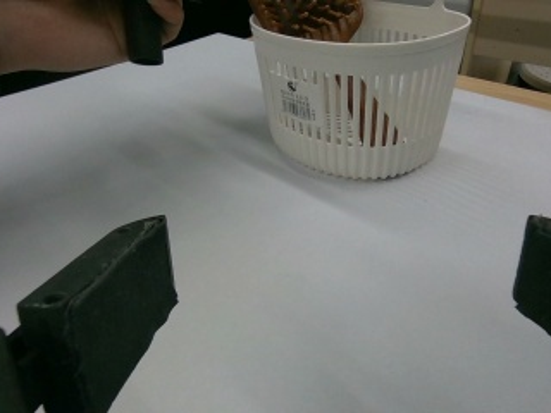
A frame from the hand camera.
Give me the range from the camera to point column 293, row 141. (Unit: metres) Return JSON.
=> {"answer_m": 0.287}
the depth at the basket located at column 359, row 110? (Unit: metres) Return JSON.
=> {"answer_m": 0.243}
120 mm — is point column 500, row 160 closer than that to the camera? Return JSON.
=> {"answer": false}
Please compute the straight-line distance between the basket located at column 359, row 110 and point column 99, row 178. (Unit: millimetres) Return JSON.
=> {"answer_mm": 217}
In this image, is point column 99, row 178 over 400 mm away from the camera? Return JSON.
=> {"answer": false}
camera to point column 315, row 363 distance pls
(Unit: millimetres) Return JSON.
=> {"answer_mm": 172}
